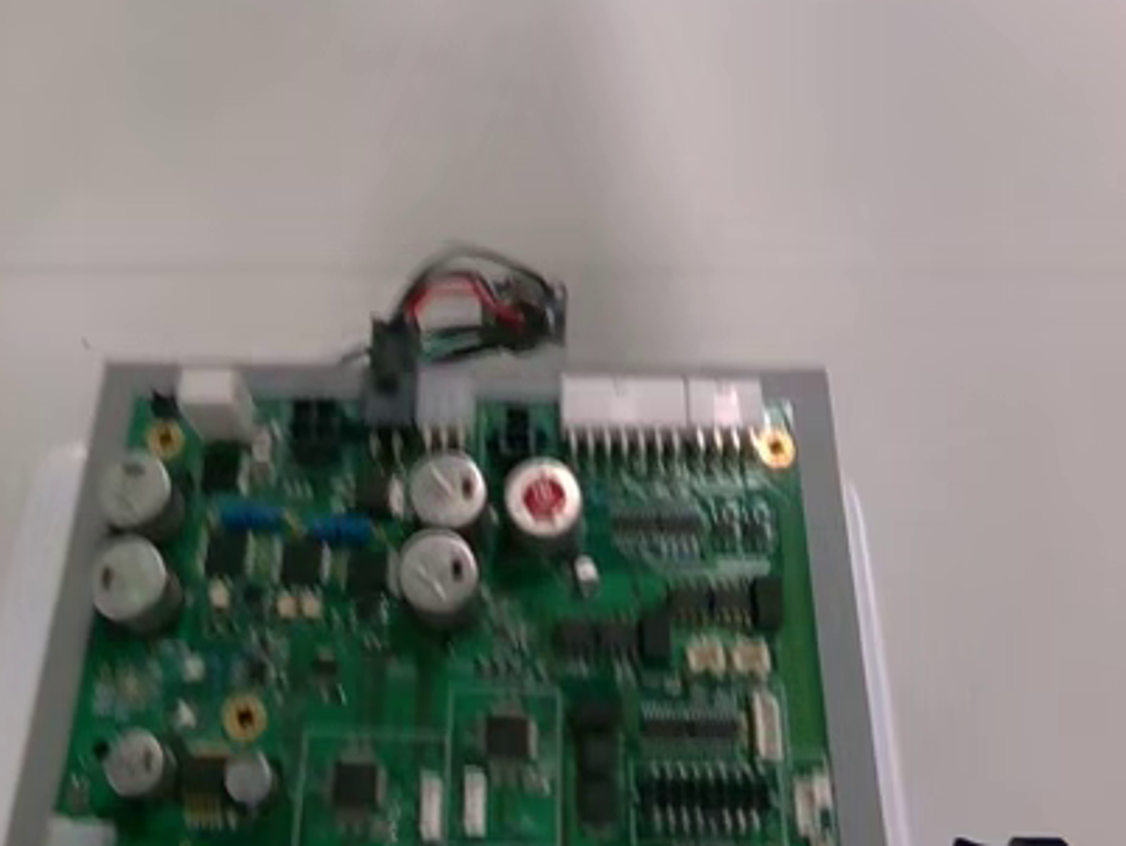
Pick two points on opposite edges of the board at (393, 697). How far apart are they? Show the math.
Real size: about 17.2 cm
Endpoints: (80, 684), (825, 715)
Apparent size = sqrt((825 - 80)^2 + (715 - 684)^2) = 746 px
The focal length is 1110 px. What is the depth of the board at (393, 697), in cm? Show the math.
Distance = focal length * real size / apparent size = 1110 * 17.2 / 746 = 25.6 cm
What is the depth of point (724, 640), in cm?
25.6
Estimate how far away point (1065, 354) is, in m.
0.446
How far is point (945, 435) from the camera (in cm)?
43.2
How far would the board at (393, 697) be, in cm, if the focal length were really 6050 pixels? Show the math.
Distance = focal length * real size / apparent size = 6050 * 17.2 / 746 = 139.5 cm
